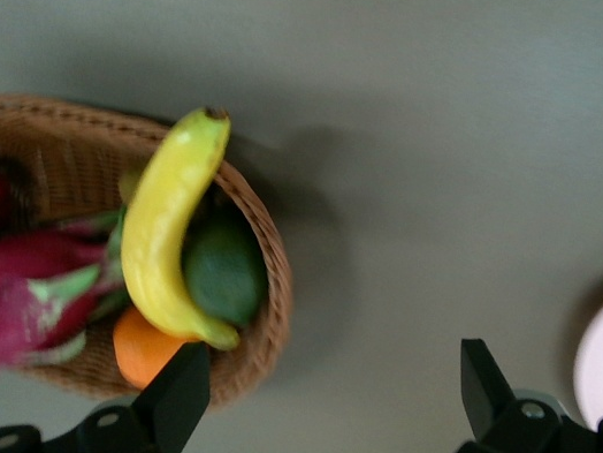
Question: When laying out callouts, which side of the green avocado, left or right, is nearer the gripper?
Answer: Right

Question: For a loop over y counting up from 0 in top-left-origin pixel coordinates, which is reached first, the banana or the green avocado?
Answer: The banana

